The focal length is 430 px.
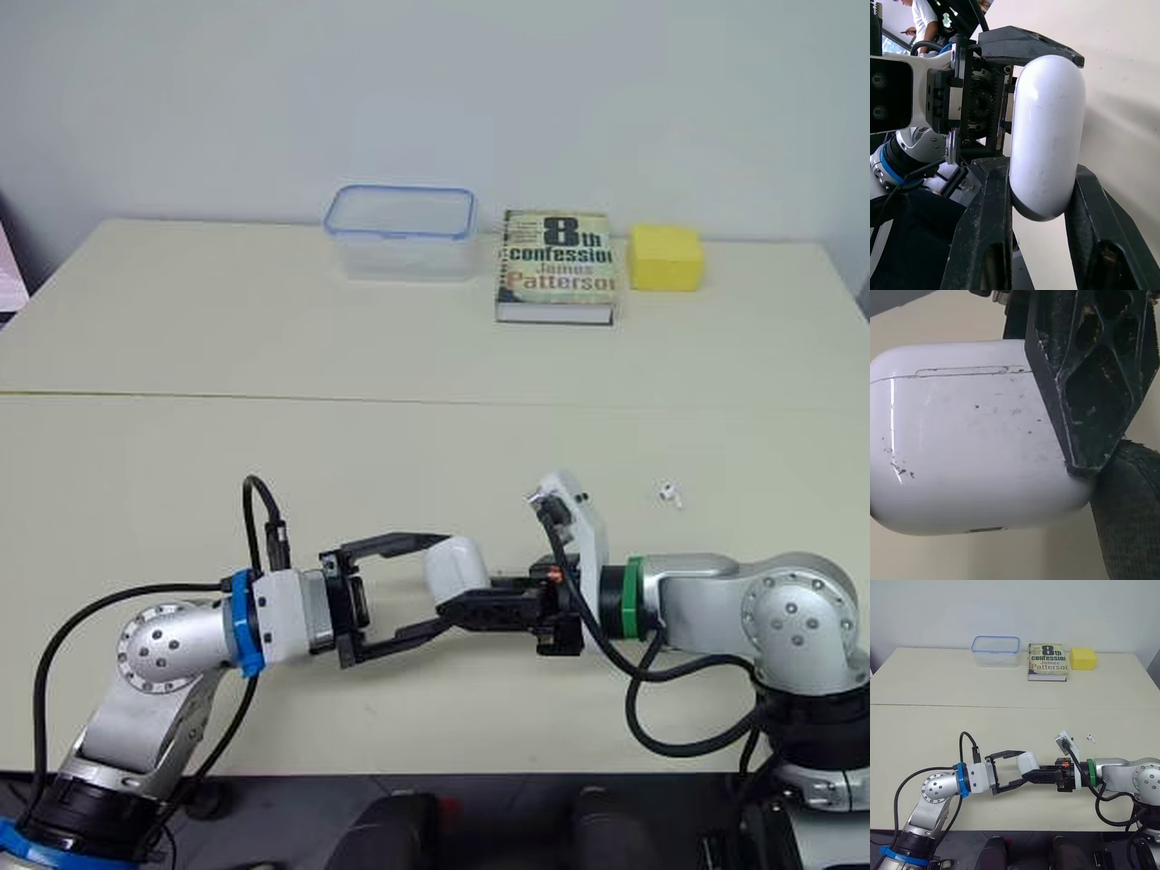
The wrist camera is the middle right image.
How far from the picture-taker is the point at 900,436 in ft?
0.271

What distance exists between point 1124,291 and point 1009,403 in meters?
0.033

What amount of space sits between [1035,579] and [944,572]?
0.045m

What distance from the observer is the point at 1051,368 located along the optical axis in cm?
8.4

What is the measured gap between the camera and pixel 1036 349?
0.090 m

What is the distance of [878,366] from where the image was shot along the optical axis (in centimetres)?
9.3

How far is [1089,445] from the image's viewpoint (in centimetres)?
8.2

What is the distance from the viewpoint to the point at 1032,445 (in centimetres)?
8.6

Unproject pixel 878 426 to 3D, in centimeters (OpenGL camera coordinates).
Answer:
(-2.8, 0.2, -8.4)

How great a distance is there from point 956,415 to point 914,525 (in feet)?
0.078

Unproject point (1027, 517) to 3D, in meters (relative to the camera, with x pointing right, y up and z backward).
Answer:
(0.002, -0.016, -0.088)

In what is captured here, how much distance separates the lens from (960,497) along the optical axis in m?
0.083

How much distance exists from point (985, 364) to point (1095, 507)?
3.9 centimetres

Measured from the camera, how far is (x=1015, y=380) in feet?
0.304

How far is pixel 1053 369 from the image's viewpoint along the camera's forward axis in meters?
0.083

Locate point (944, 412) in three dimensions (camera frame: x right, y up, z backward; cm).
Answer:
(-1.4, 0.5, -8.6)

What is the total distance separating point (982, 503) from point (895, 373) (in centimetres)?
3.3
